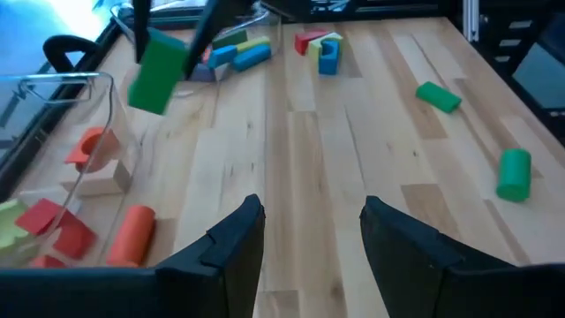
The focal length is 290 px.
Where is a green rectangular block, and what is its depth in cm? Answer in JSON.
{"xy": [433, 93], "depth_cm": 43.5}
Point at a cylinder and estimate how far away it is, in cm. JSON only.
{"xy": [128, 250], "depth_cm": 27.7}
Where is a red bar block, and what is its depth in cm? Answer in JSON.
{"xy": [303, 38], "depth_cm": 52.8}
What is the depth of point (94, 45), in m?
0.54
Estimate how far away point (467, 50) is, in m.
0.53
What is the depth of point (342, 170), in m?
0.36
